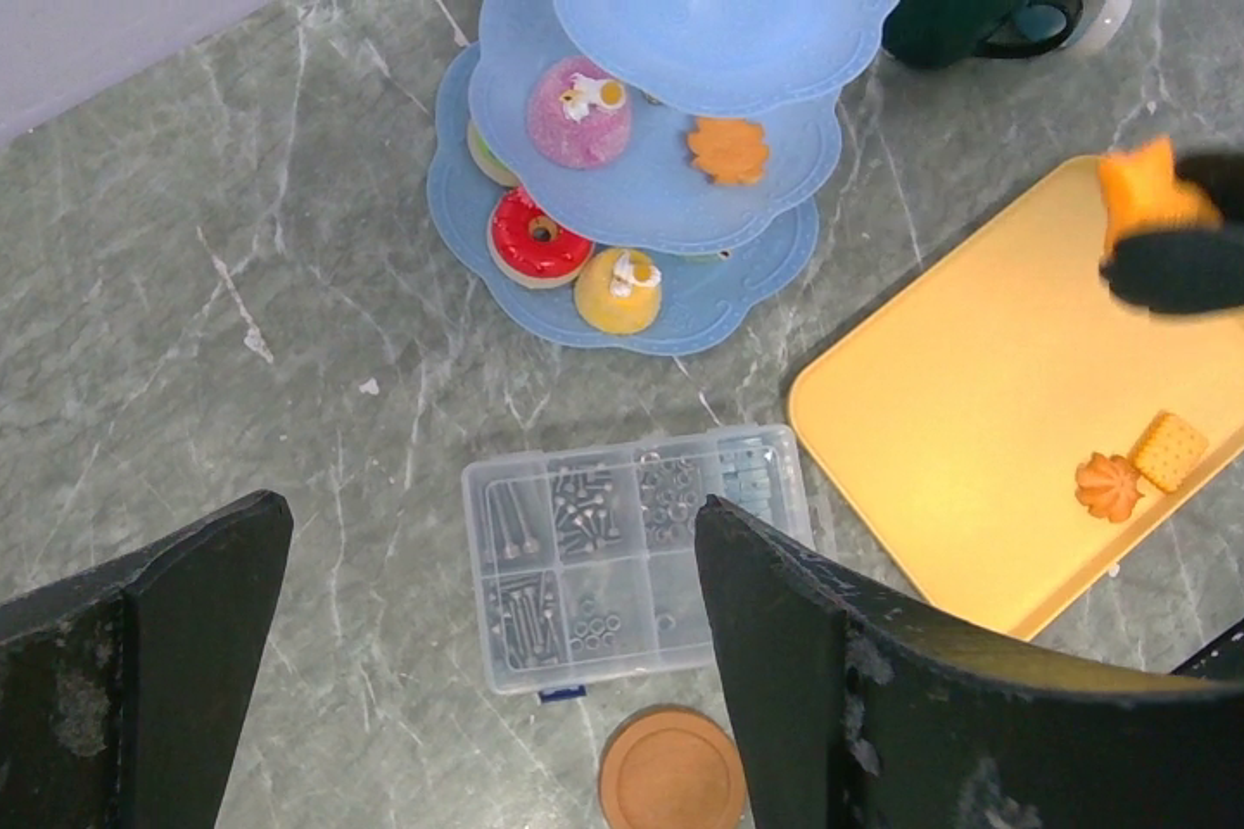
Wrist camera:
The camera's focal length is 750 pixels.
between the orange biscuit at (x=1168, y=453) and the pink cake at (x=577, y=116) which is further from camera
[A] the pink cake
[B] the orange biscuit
[B] the orange biscuit
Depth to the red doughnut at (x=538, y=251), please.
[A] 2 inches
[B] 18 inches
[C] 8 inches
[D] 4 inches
[B] 18 inches
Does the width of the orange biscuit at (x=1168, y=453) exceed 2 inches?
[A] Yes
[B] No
[B] No
